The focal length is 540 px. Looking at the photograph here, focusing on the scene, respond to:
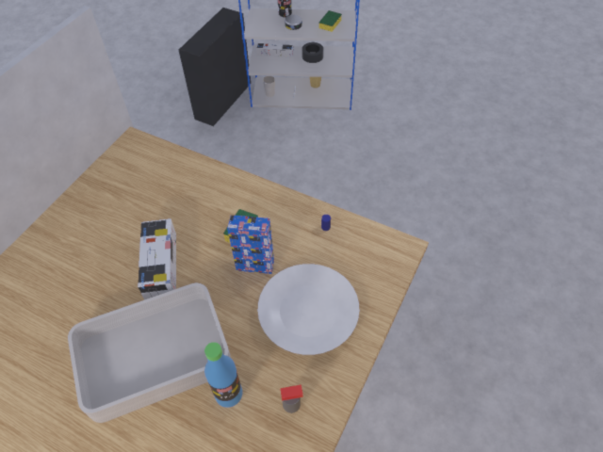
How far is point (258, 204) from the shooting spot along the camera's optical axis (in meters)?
1.47

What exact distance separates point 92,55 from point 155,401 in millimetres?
898

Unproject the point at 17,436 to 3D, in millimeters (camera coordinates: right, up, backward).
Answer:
(-587, -435, -1111)

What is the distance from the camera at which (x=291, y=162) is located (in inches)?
106.29

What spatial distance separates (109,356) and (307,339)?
0.45 meters

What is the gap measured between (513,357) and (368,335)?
110.2cm

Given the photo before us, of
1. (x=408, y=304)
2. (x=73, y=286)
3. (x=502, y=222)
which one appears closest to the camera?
(x=73, y=286)

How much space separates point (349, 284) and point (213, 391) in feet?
1.33

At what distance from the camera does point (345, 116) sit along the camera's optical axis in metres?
2.89

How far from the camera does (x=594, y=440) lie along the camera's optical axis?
1890 mm

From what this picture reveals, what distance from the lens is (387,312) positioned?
4.157ft

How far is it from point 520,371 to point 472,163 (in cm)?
107.4

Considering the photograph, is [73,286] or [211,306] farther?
[73,286]

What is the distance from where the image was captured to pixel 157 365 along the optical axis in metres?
1.19

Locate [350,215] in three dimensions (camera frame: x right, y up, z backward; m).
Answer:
(0.132, 0.029, -1.439)

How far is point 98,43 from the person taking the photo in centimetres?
141.6

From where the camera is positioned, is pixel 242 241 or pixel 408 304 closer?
pixel 242 241

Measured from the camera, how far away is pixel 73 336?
1.18 metres

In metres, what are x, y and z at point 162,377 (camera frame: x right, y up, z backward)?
(-0.305, -0.331, -1.178)

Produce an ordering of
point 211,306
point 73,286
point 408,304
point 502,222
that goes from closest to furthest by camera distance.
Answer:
point 211,306 → point 73,286 → point 408,304 → point 502,222

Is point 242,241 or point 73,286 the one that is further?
point 73,286

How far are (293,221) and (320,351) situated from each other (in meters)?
0.38

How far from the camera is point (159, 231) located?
1332 millimetres
